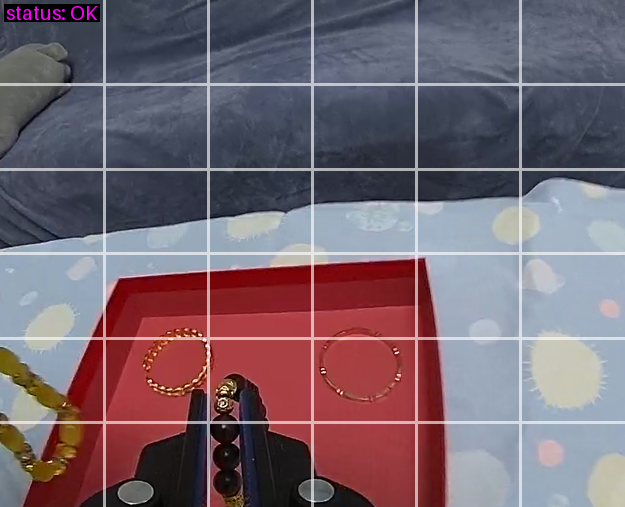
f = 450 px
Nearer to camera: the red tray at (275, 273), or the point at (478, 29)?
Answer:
The red tray at (275, 273).
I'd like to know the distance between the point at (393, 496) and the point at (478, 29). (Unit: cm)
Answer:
About 96.6 cm.
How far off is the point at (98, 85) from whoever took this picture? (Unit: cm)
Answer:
About 108.0 cm.
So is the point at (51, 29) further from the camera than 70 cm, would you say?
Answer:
Yep.
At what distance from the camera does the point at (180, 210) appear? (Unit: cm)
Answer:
About 88.9 cm.
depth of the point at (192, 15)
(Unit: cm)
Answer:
About 104.8 cm.
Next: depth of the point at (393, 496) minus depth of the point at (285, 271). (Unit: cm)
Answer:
About -9.0 cm.
